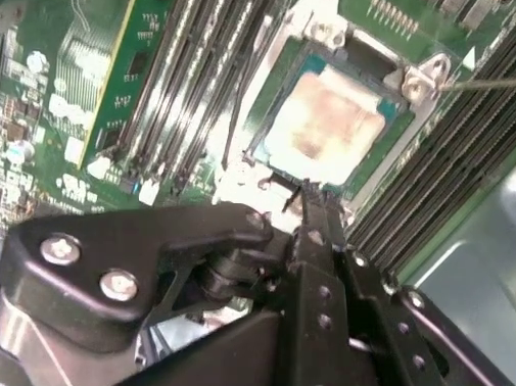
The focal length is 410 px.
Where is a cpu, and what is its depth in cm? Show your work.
Location: (332, 125)
Opposite edges: (296, 177), (353, 81)
Span in the image = sqrt((353 - 296)**2 + (177 - 81)**2) = 112 px
Actual span ~ 4.9 cm
Distance from the camera = focal length * actual span / span in the image = 410 * 4.9 / 112 = 17.9 cm
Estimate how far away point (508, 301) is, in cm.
16.9
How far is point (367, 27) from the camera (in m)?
0.16
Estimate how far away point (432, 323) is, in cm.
10.9
